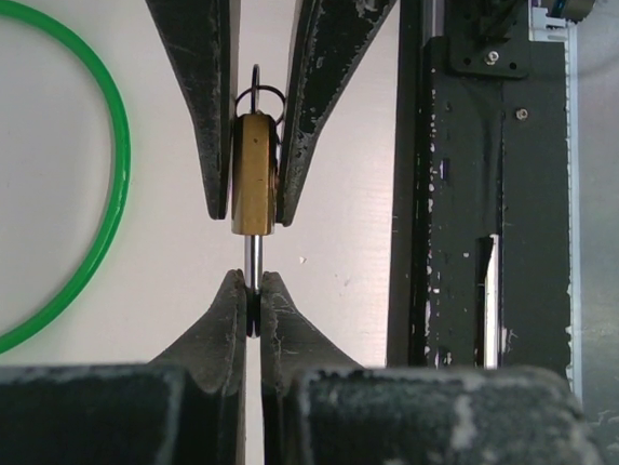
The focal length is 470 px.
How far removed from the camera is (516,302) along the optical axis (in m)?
0.391

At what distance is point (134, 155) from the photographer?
354 mm

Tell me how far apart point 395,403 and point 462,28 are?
431 millimetres

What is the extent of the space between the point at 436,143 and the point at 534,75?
0.107 meters

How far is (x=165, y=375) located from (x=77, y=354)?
1.150 ft

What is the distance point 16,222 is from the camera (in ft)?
1.092

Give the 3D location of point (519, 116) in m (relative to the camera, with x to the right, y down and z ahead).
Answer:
(0.174, -0.098, 0.407)

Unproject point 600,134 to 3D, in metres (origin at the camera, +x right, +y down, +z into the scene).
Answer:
(0.247, -0.084, 0.422)

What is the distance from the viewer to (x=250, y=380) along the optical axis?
0.275 feet

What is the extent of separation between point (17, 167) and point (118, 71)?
109 mm

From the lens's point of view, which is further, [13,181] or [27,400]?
[13,181]

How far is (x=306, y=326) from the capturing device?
0.098 m

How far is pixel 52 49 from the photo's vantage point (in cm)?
35.0

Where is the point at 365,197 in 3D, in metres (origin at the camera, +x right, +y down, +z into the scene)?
(0.044, -0.029, 0.384)

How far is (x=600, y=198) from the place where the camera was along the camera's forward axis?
0.415 metres

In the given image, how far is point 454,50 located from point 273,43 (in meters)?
0.151

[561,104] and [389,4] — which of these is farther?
[561,104]

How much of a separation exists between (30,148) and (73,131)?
3.6 cm

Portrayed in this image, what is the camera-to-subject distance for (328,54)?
0.098 metres

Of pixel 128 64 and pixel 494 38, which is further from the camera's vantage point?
pixel 494 38

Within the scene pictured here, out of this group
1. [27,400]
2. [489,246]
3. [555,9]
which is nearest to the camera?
[27,400]

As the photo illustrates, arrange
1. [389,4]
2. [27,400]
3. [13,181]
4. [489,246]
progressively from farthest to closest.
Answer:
[489,246]
[13,181]
[389,4]
[27,400]

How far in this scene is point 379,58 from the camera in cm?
39.8
